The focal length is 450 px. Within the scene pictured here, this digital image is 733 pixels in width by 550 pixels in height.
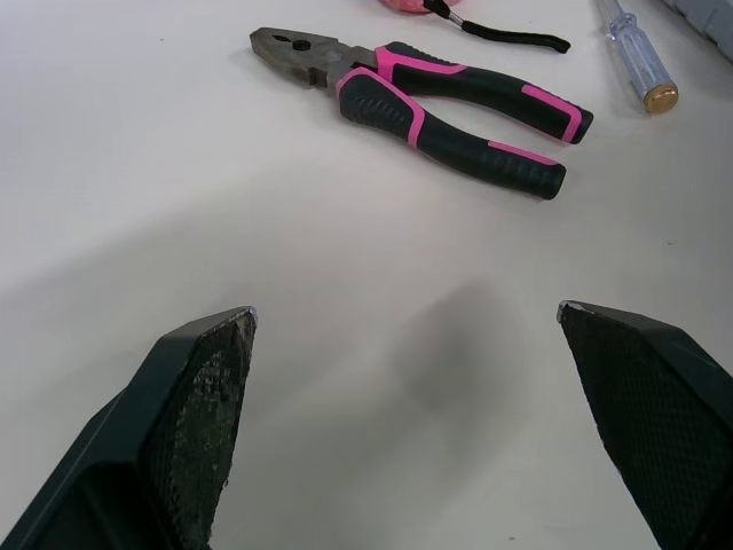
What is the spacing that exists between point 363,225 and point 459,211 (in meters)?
0.04

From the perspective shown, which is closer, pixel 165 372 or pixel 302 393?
pixel 165 372

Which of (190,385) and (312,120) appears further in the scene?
(312,120)

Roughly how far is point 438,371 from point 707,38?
0.21 metres

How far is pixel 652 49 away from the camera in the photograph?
20.7cm

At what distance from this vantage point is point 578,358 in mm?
95

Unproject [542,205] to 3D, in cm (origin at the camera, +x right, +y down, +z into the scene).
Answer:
(6.3, -2.6, 16.3)

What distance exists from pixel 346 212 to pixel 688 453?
11.9 cm

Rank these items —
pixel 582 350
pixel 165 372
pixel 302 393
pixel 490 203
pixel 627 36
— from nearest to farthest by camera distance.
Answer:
pixel 165 372 < pixel 582 350 < pixel 302 393 < pixel 490 203 < pixel 627 36

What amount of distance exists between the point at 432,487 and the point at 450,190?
10.0 centimetres

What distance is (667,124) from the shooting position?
7.39 inches

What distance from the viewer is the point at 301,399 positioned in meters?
0.12

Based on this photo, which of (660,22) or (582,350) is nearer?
(582,350)

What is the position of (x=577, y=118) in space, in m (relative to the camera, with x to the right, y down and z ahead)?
(0.082, -0.063, 0.176)

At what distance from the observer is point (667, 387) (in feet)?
0.22

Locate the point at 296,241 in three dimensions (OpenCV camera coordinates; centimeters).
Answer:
(-2.5, -1.2, 15.2)

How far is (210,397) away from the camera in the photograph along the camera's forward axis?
74 mm

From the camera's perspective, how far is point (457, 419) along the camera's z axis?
12.5 cm

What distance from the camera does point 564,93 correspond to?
19.7cm

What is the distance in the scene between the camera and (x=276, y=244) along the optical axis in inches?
5.93

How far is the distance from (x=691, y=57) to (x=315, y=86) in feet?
0.58

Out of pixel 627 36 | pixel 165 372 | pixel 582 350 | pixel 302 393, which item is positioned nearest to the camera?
pixel 165 372

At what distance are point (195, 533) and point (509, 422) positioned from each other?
0.284ft
